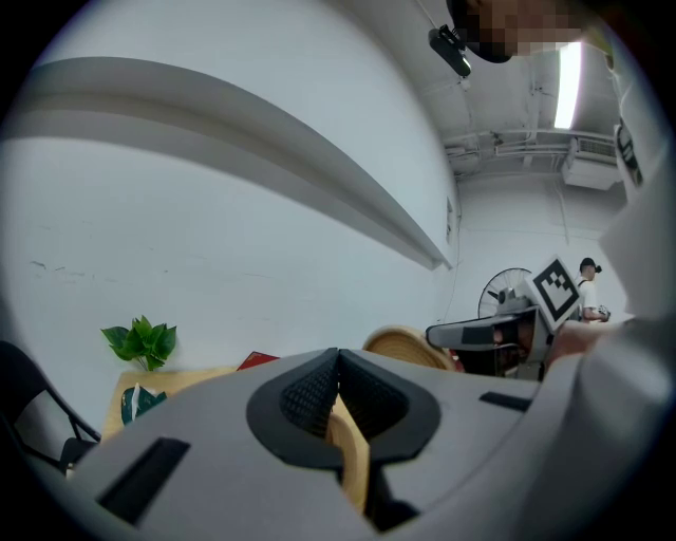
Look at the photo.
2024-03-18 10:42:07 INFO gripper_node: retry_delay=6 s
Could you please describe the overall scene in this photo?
This is a wide fisheye view from a gripper in a white-walled room, with dark textured gripper fingers in the foreground. Beyond them are a light wooden surface, a green leafy plant and a round tan object, with a black folding chair at the left. On the right are another device bearing a black-and-white square marker, a fan and a person in a dark cap, beneath a bright ceiling light.
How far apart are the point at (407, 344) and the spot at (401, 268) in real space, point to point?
Best guess: 1.068 metres.
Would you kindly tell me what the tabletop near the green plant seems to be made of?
It seems to be made of light-coloured wood.
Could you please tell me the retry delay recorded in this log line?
6 s
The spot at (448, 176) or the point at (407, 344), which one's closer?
The point at (407, 344) is nearer.
